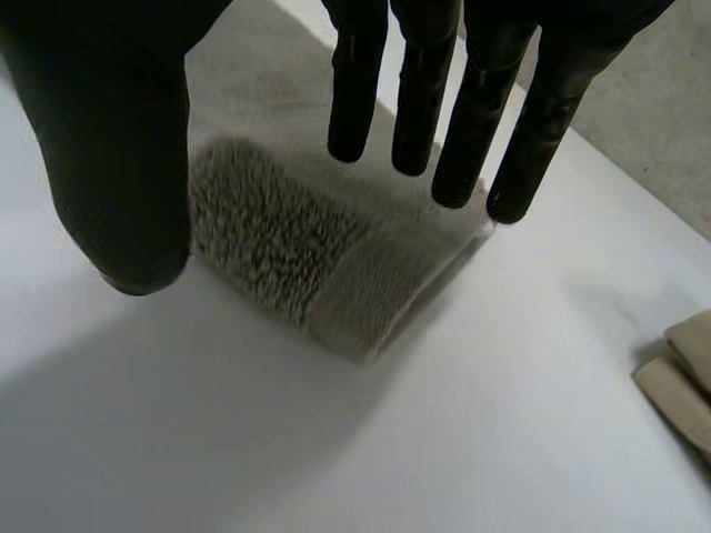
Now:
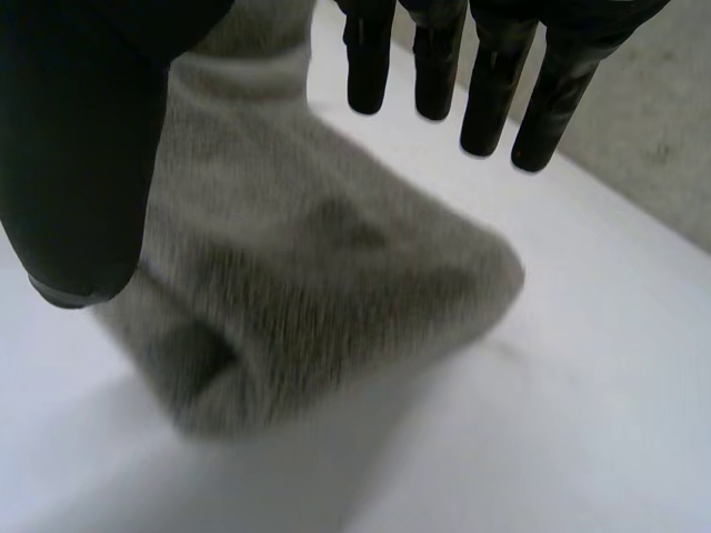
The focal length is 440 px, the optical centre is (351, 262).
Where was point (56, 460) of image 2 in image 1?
out of view
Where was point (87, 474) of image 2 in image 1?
out of view
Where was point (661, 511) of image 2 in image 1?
[478, 329]
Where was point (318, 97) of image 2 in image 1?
out of view
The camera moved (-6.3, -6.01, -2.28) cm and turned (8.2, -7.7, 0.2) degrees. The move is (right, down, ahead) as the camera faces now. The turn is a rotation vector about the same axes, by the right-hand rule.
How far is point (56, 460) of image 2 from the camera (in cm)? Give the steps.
Same point in image 1: out of view, so can't triangulate
Depth by eye ≈ 13.1 cm
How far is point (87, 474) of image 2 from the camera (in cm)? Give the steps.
Same point in image 1: out of view, so can't triangulate
Depth by eye ≈ 13.1 cm
